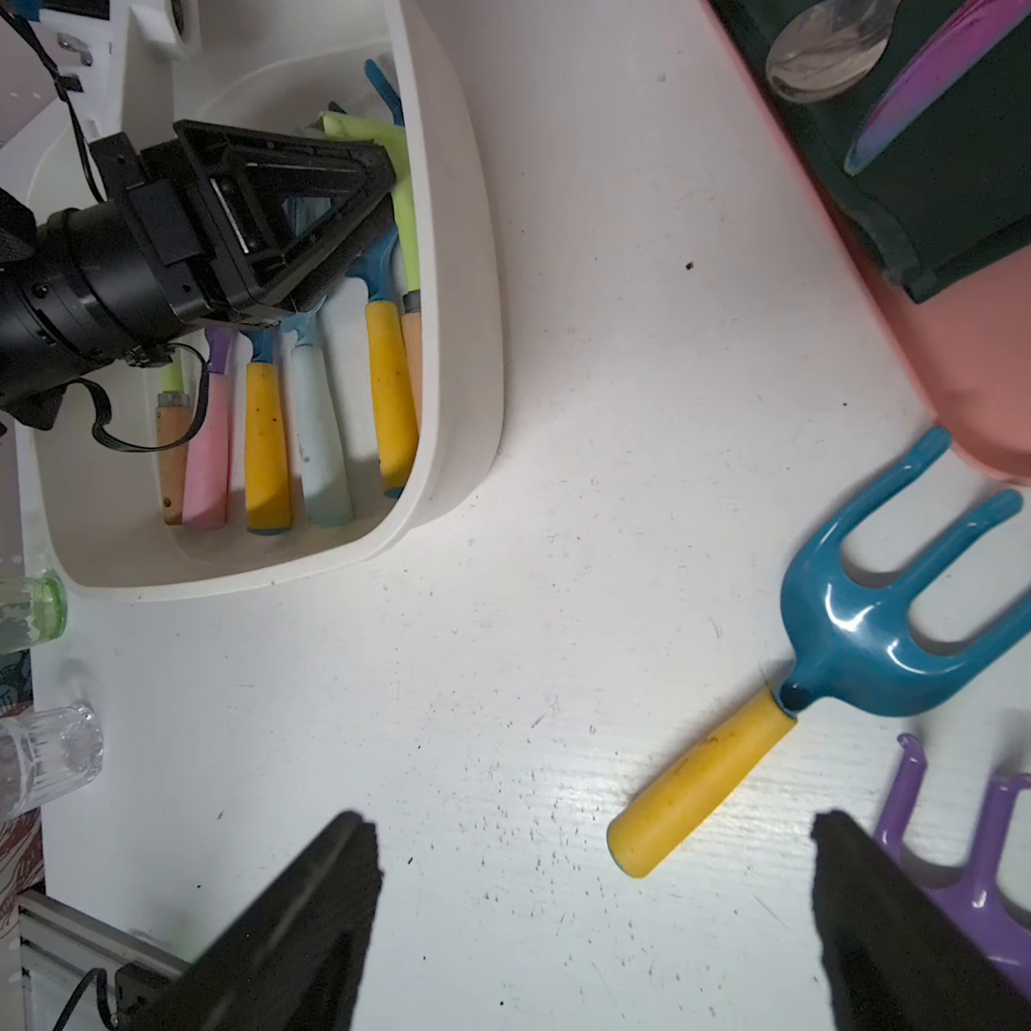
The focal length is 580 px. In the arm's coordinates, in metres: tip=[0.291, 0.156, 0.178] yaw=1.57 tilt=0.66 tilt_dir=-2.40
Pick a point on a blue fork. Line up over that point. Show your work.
Blue fork: at (861, 660)
Where the gripper would land: (773, 641)
Error right in the picture ~ 0.034 m
Error up in the picture ~ -0.002 m
Picture right, in the arm's axes = (cos(yaw), sin(yaw)) = (cos(1.57), sin(1.57)) = (0.001, 1.000)
Picture up, in the arm's axes = (-sin(yaw), cos(yaw)) = (-1.000, 0.001)
Move = error right * picture right + error up * picture up = 0.034 * (0.001, 1.000) + (-0.002) * (-1.000, 0.001) = (0.002, 0.034) m
Goal = tip + move = (0.291, 0.156) + (0.002, 0.034) = (0.293, 0.190) m
Distance to move = sqrt(0.002**2 + 0.034**2) = 0.034 m
Lined up before the move (within 0.02 m)? 0.034 >= 0.02, so no
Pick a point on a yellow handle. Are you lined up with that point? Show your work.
Yellow handle: at (695, 785)
Where the gripper would land: (773, 641)
Error right in the picture ~ -0.027 m
Error up in the picture ~ -0.055 m
Picture right, in the arm's axes = (cos(yaw), sin(yaw)) = (cos(1.57), sin(1.57)) = (0.001, 1.000)
Picture up, in the arm's axes = (-sin(yaw), cos(yaw)) = (-1.000, 0.001)
Move = error right * picture right + error up * picture up = -0.027 * (0.001, 1.000) + (-0.055) * (-1.000, 0.001) = (0.055, -0.027) m
Goal = tip + move = (0.291, 0.156) + (0.055, -0.027) = (0.346, 0.129) m
Distance to move = sqrt(0.055**2 + (-0.027)**2) = 0.061 m
Lined up (within 0.02 m)? 0.061 >= 0.02, so no
